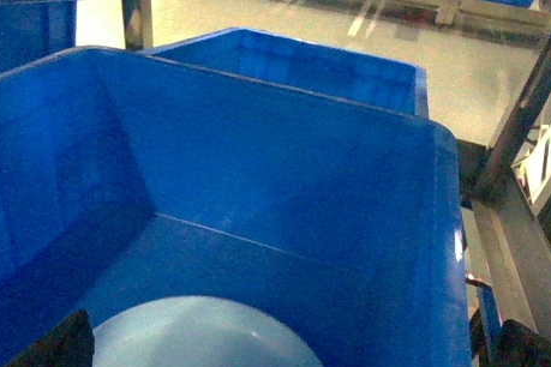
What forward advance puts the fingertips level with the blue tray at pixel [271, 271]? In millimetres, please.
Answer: Something like 297 millimetres.
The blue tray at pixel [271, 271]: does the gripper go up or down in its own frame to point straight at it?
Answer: It's down.
